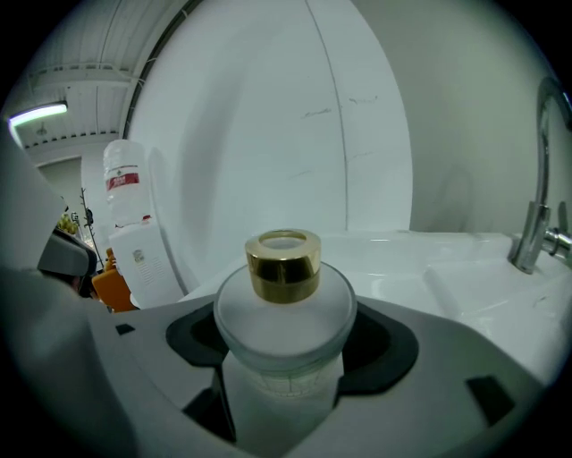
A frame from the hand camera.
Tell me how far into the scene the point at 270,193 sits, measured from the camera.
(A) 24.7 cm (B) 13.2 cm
A
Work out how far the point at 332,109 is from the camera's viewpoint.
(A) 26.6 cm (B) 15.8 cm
B
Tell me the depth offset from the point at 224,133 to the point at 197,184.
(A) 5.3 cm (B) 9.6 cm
B
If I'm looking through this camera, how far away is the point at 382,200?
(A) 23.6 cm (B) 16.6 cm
B
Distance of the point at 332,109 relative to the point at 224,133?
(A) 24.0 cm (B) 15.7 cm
A
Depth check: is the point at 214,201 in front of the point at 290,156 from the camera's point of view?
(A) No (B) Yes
A
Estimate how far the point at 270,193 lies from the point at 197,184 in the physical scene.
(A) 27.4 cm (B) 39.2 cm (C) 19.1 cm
A
